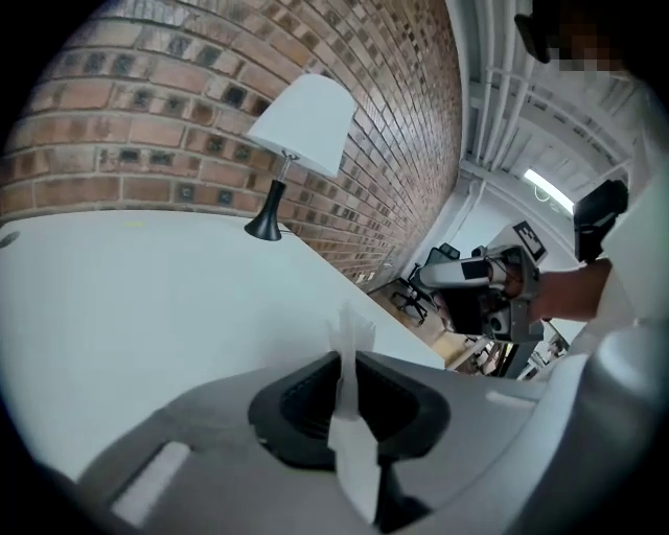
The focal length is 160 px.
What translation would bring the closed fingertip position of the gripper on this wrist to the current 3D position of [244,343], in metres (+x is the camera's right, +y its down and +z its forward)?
(-0.107, 0.019, 0.031)

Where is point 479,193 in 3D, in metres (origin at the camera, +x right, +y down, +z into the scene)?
(2.372, -1.358, 1.999)

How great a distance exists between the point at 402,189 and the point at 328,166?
957 mm

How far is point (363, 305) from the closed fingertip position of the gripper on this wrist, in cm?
20.9

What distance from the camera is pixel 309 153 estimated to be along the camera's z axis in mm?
240

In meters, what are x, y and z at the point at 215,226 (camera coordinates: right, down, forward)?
(-0.277, -0.106, 0.293)

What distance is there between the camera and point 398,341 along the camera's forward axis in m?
0.267

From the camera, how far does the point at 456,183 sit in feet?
7.610

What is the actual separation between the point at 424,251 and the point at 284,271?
10.092ft

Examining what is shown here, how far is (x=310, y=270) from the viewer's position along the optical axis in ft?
1.102

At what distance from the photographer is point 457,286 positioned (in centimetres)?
15.0

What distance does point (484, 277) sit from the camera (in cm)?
13.1

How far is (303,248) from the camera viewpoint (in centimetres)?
42.1

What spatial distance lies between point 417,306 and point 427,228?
1.303 meters

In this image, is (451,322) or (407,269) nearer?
(451,322)

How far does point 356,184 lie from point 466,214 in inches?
111.07

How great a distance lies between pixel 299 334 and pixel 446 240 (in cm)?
321.0

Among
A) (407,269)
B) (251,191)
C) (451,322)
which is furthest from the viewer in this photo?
(407,269)

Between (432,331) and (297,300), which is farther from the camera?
(432,331)

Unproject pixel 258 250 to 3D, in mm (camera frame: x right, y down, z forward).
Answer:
(-167, -48, 303)

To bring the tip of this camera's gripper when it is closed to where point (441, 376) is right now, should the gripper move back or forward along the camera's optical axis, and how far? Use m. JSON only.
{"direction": "back", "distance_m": 0.051}

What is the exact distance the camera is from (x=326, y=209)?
2.090 feet

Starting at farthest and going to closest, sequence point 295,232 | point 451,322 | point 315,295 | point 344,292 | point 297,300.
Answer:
point 295,232 > point 344,292 > point 315,295 > point 297,300 > point 451,322

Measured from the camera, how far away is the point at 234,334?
142mm

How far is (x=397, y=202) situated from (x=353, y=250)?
50.3cm

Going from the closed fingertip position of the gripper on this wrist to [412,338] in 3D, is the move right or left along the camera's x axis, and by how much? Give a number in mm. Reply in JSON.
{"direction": "right", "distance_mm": 140}

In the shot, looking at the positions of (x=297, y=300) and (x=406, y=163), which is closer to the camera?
(x=297, y=300)
